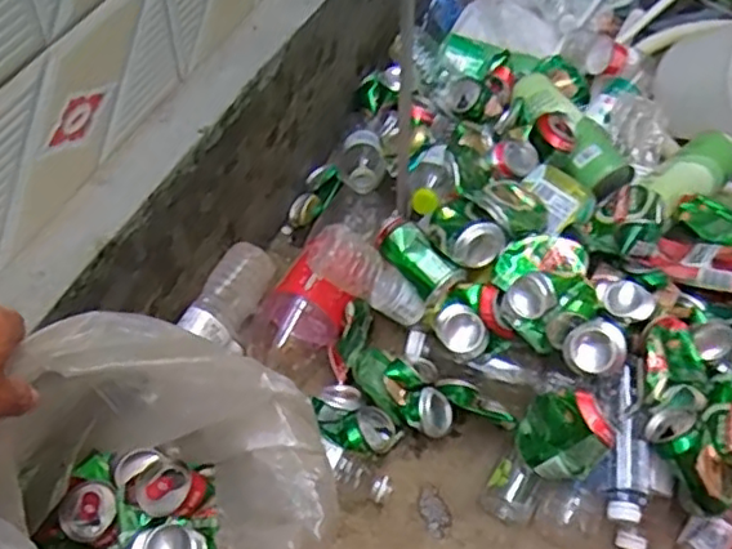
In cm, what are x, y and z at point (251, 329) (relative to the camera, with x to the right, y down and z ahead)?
(-13.7, 6.6, 89.1)

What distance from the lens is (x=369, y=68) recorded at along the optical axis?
1.128 meters

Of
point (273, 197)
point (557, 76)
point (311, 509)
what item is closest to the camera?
point (311, 509)

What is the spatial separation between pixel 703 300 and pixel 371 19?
22.82 inches

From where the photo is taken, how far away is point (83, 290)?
62.7 cm

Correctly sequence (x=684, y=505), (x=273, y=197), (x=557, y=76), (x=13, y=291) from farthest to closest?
(x=557, y=76)
(x=273, y=197)
(x=684, y=505)
(x=13, y=291)

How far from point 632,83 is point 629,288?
1.546 feet

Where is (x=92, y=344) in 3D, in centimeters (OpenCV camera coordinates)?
(-18.7, 4.8, 50.7)

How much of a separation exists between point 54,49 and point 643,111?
854mm

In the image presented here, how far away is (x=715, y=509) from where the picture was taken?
773 mm

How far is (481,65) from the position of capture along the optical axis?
1187 millimetres

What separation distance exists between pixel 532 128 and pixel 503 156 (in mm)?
59

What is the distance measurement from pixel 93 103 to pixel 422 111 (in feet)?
1.819

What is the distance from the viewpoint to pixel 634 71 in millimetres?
1192

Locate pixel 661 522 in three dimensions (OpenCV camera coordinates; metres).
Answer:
(0.330, 0.277, 0.828)

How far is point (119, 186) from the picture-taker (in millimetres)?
665

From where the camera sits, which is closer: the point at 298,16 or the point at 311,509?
the point at 311,509

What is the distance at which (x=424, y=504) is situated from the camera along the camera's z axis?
0.846 m

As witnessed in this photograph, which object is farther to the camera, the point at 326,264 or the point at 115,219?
the point at 326,264

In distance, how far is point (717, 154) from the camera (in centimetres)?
102.5

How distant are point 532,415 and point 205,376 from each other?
1.404 ft

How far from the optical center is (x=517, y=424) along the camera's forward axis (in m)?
0.849
